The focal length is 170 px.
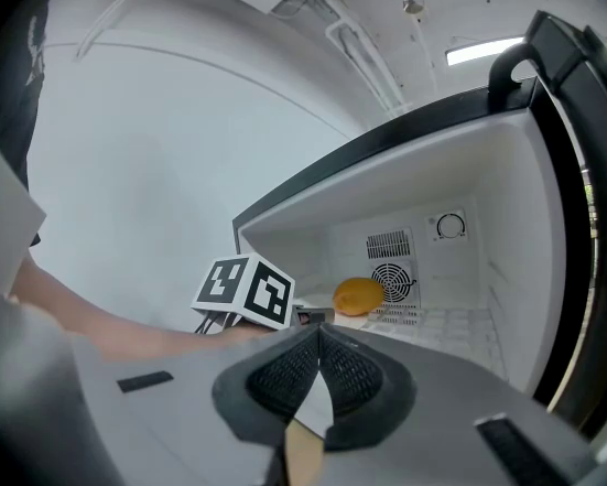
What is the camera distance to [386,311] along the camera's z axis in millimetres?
268

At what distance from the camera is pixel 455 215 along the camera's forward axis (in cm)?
19.3

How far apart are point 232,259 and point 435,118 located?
0.673ft

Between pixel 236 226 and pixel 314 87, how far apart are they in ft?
5.008

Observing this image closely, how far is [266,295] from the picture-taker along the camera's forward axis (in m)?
0.156

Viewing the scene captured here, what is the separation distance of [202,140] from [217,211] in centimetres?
28.1

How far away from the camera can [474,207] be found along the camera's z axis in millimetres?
169

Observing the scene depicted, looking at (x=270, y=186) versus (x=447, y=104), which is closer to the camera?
(x=447, y=104)

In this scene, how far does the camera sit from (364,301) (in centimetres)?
24.6

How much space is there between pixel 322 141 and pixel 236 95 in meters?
0.632

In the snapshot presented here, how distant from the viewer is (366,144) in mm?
102

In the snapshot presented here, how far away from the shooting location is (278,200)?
18.8 cm

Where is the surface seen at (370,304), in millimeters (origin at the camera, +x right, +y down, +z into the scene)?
(107, 101, 246)

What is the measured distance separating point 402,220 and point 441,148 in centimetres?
21.4

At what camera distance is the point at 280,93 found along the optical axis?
815 mm

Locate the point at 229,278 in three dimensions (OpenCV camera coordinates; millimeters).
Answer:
(-71, 34, 154)

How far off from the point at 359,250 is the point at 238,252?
24.0cm

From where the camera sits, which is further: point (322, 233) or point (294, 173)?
point (294, 173)

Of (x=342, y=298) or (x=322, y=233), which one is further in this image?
(x=322, y=233)

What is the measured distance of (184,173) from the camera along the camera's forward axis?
1.575 feet

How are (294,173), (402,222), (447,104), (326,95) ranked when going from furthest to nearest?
(326,95)
(294,173)
(402,222)
(447,104)

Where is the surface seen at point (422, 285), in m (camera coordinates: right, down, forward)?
(0.203, 0.076, 0.240)

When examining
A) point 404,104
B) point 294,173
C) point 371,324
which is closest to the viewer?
point 371,324
